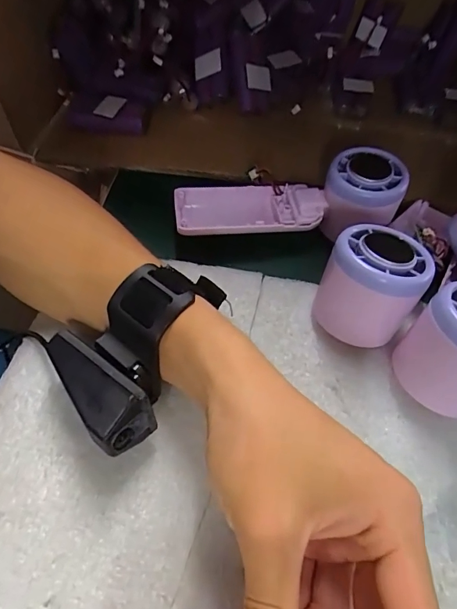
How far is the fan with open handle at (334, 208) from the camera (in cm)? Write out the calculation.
Edges: (176, 230), (409, 177)
True size ≈ 17.7 cm
Size in pixels = √((409 − 176)² + (230 − 177)²) = 239 px
Focal length ≈ 410 px
Distance from the camera = focal length × true size / size in pixels = 410 × 17.7 / 239 = 30.4 cm
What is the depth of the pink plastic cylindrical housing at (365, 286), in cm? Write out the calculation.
Edges: (397, 231), (351, 345)
True size ≈ 7.4 cm
Size in pixels = √((397 − 351)² + (345 − 231)²) = 123 px
Distance from the camera = focal length × true size / size in pixels = 410 × 7.4 / 123 = 24.7 cm
